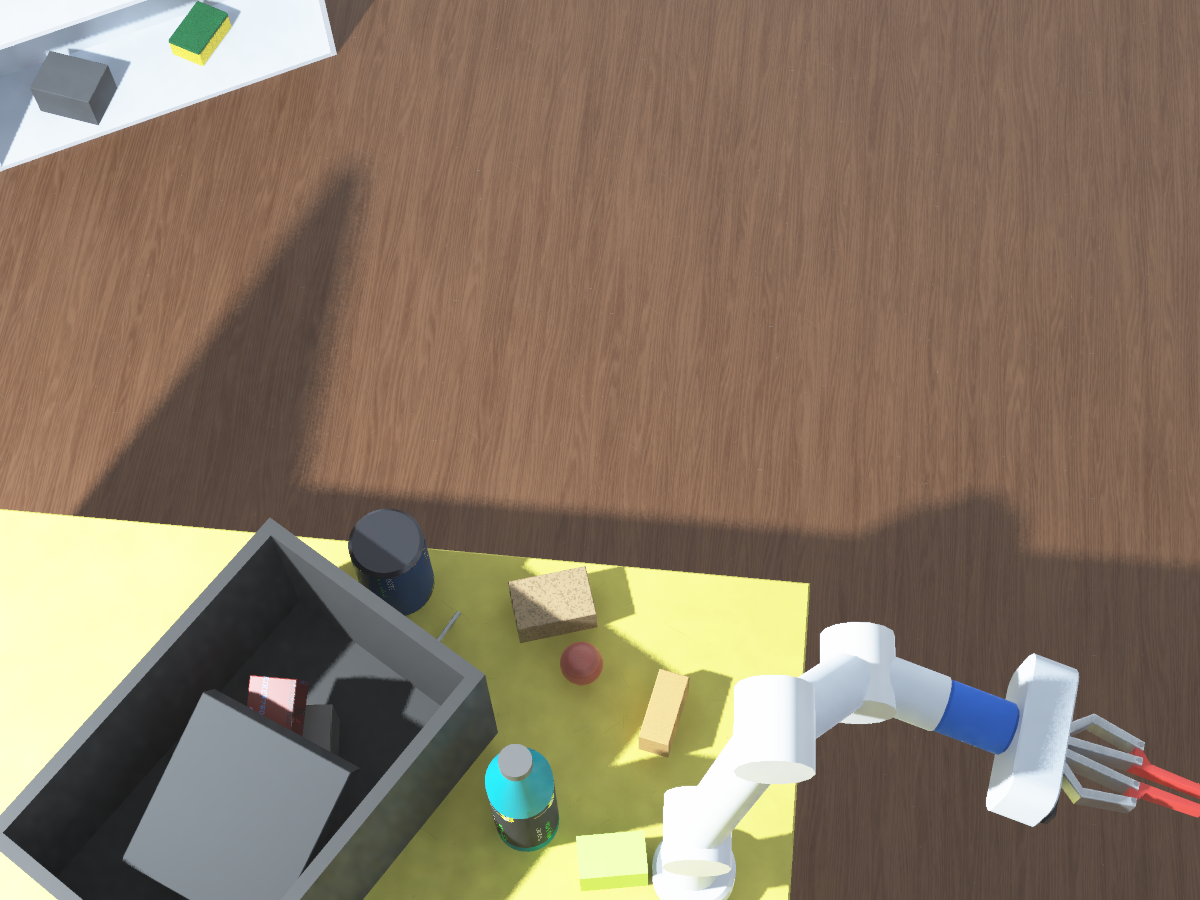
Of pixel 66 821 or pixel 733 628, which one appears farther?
pixel 733 628

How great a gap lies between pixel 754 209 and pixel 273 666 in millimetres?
1319

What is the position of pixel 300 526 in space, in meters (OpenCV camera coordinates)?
(-0.427, 0.109, 2.739)

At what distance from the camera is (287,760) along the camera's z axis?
173.1 cm

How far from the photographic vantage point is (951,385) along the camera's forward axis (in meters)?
2.817

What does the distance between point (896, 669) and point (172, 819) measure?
68.4 cm

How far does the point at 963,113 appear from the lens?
3.029 m

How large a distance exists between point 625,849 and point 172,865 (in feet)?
1.358

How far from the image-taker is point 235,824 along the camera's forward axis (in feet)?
5.701

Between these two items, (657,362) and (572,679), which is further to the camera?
(657,362)

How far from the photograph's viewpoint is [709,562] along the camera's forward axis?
2.701 meters

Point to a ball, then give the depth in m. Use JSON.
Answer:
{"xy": [581, 663], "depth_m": 1.874}

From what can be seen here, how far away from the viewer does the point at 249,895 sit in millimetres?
1734

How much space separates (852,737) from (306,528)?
820mm

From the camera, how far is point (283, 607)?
1.924m

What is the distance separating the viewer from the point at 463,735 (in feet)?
5.870

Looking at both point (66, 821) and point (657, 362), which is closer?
point (66, 821)

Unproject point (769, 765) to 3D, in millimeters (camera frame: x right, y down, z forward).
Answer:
(122, 227, 1385)
